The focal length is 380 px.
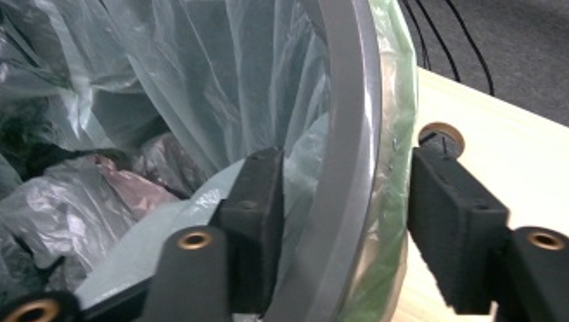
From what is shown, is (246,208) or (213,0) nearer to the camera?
(246,208)

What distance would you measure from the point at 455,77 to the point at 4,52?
1226mm

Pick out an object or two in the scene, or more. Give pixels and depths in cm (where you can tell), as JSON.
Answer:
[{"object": "ring", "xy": [351, 116]}, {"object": "bag", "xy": [165, 47], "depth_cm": 19.9}]

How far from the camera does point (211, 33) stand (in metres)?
0.180

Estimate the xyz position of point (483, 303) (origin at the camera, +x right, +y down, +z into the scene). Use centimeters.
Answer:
(4.1, 2.9, 7.4)

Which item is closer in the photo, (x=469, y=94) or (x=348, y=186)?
(x=348, y=186)

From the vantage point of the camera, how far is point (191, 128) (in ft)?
0.745

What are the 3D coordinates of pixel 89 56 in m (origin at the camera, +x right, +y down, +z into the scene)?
(-0.107, -0.058, 0.213)

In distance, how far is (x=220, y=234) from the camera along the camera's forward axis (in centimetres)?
6.9

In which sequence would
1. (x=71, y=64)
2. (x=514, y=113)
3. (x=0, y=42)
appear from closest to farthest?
1. (x=0, y=42)
2. (x=71, y=64)
3. (x=514, y=113)

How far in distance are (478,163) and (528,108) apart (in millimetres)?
931

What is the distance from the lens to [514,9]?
4.202 feet

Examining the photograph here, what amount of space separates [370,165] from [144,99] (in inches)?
7.72

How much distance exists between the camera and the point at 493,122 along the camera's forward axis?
15.60 inches

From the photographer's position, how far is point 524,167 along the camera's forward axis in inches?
14.57

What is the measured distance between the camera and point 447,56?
122.1 centimetres

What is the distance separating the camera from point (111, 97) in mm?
229

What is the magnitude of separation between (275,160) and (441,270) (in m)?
0.045
